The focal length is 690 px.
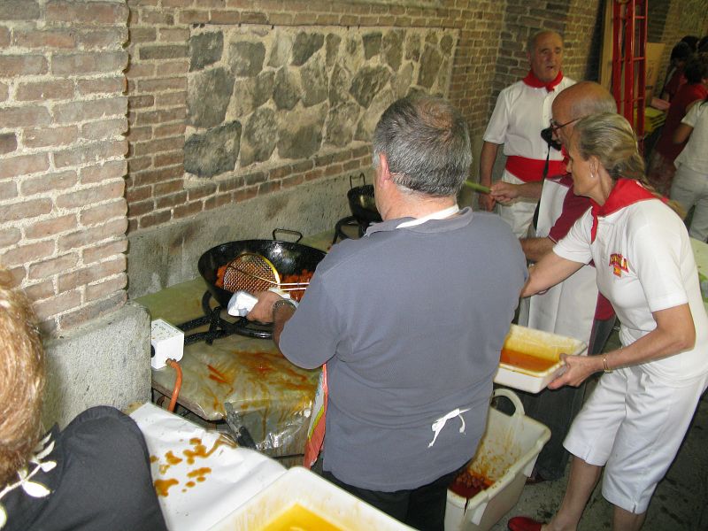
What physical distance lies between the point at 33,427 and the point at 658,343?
231 centimetres

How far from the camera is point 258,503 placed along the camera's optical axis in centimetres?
193

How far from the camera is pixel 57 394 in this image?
258 cm

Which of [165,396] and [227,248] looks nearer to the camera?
[165,396]

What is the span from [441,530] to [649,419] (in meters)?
1.06

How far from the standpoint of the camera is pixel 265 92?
4590mm

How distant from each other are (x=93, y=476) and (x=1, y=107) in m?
1.29

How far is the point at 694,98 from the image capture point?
7.23 meters

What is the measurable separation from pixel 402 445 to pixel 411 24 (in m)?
4.56

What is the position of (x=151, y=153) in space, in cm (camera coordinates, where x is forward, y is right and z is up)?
(387, -113, 63)

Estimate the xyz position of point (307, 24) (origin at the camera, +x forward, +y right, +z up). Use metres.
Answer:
(4.73, -0.32, 1.65)

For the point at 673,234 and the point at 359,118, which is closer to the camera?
the point at 673,234

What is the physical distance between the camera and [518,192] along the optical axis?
189 inches

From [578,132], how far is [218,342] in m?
1.97

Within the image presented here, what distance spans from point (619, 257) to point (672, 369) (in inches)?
21.1

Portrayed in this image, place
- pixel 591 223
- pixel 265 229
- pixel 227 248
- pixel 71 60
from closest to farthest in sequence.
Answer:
1. pixel 71 60
2. pixel 591 223
3. pixel 227 248
4. pixel 265 229

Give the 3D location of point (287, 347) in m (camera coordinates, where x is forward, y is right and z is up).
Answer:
(2.15, -0.21, -0.25)

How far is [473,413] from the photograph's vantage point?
238cm

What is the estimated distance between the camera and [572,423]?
142 inches

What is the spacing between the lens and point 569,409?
3912mm

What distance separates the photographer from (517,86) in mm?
5988

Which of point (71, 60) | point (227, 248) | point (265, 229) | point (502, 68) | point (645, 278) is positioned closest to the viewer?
point (71, 60)
